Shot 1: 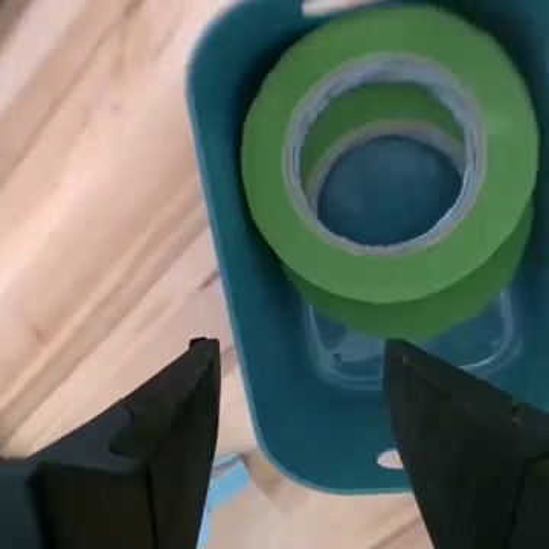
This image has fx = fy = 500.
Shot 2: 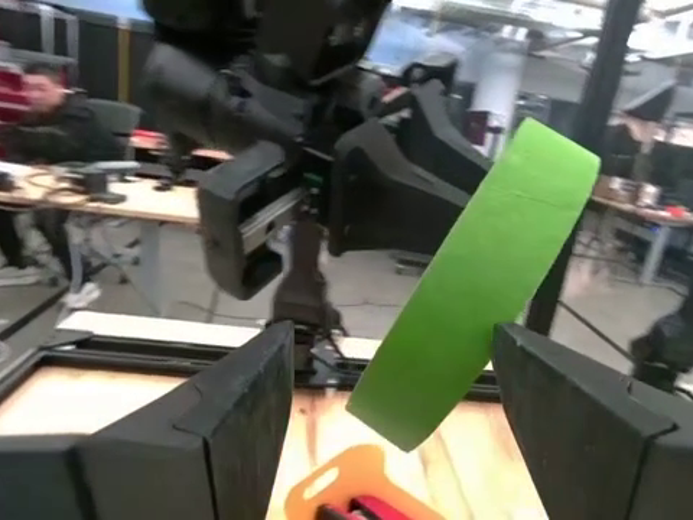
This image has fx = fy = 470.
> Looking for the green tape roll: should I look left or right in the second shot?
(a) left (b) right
b
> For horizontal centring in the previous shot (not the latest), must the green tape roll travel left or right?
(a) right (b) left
b
